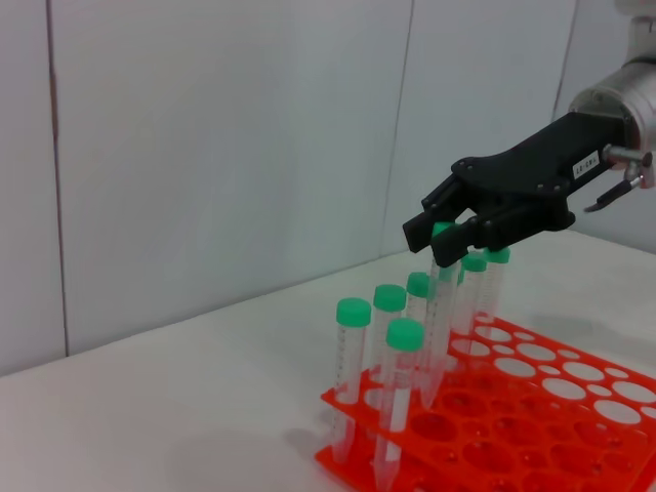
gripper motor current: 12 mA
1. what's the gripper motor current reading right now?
the gripper motor current is 12 mA.
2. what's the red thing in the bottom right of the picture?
a rack with round holes
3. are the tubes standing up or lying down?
they're standing upright.
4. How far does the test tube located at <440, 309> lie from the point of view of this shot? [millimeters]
393 mm
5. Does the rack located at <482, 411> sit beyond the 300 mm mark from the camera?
yes
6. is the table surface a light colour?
yes, it's whitish
